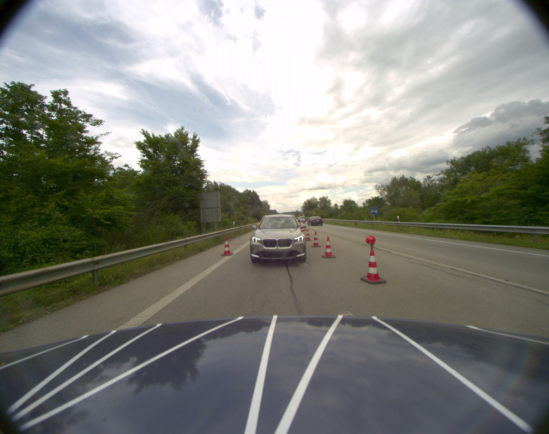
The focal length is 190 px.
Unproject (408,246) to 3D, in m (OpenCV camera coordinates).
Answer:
(6.44, 1.32, 9.37)

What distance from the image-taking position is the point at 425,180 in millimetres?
62938

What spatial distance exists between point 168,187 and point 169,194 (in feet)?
4.38

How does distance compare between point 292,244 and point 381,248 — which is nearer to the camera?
point 292,244

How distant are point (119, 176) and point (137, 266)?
5442 mm

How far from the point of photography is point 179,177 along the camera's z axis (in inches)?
569

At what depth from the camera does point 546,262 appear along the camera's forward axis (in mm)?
5945

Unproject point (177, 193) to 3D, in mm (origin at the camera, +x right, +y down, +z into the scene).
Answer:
(-7037, -1834, 13805)

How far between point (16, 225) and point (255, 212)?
141 feet

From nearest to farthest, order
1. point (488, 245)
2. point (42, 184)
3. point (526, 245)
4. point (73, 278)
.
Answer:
point (73, 278) → point (42, 184) → point (526, 245) → point (488, 245)

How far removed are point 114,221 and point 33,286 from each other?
4152mm

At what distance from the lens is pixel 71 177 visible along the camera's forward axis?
6.95 m

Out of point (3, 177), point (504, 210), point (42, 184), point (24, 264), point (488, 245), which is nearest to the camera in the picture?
point (24, 264)

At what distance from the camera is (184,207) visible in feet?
52.7

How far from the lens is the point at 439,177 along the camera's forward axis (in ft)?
172

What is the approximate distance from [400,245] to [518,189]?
1258 cm

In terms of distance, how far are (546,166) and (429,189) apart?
5184 centimetres

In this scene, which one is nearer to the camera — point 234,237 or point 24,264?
point 24,264

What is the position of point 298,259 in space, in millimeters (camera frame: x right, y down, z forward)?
(680, 1216, 5762)

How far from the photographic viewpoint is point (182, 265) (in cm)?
714

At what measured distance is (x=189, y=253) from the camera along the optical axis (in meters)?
8.95

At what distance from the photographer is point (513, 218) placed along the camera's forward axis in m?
11.6

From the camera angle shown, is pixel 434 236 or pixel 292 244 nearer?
pixel 292 244
